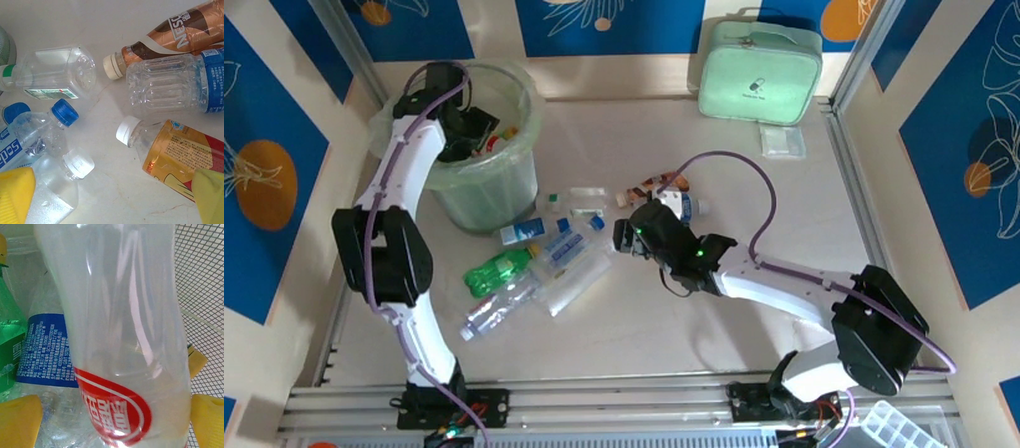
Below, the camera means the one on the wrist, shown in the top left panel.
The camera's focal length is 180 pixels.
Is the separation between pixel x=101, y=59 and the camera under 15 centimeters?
No

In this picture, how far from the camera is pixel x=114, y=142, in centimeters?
23 centimeters

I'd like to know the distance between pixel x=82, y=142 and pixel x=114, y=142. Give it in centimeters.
4 centimeters

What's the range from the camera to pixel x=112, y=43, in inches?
11 inches

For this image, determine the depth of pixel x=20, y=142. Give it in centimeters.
20 centimeters

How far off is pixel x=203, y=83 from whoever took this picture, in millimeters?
162 millimeters

